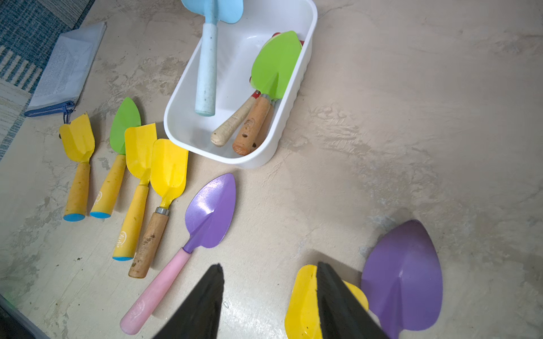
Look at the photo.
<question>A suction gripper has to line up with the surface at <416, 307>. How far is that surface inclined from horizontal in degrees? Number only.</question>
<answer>15</answer>
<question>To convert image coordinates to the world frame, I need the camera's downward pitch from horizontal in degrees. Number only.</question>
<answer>69</answer>
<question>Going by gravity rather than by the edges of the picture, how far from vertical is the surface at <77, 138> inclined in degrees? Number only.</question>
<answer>78</answer>
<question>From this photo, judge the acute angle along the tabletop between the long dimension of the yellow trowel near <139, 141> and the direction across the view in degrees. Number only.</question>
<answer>86</answer>
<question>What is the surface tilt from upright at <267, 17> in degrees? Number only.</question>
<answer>4</answer>
